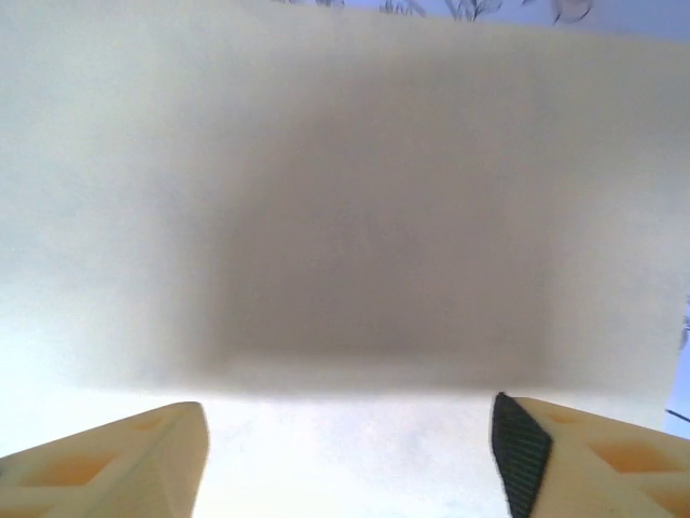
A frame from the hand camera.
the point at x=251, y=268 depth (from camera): 112 millimetres.
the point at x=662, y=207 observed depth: 109 millimetres.
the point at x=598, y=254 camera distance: 111 millimetres.
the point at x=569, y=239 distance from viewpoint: 110 millimetres.
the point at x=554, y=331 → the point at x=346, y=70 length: 88 millimetres.
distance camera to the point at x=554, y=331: 114 millimetres.
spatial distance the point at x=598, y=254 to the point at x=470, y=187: 39 millimetres.
